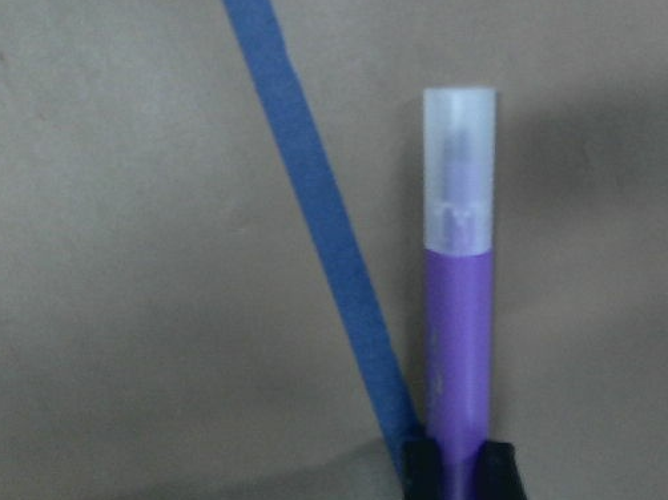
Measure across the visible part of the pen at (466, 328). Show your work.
True span ≈ 1.5 cm
Edge pixels: (426, 328), (490, 328)
Apparent span = 490 - 426 = 64 px
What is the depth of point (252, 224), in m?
0.15
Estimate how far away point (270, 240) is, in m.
0.15
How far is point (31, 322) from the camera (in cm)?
15.6
